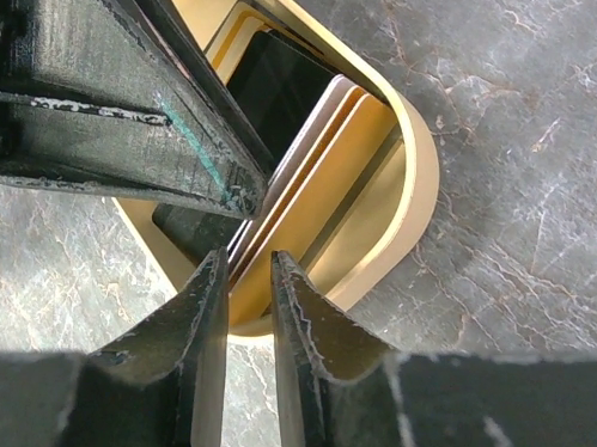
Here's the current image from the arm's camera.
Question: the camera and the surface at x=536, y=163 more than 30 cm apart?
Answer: no

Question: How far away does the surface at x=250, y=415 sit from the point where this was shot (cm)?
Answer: It's 21.6 cm away.

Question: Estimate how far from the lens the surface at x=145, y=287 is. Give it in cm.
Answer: The surface at x=145, y=287 sits about 24.6 cm away.

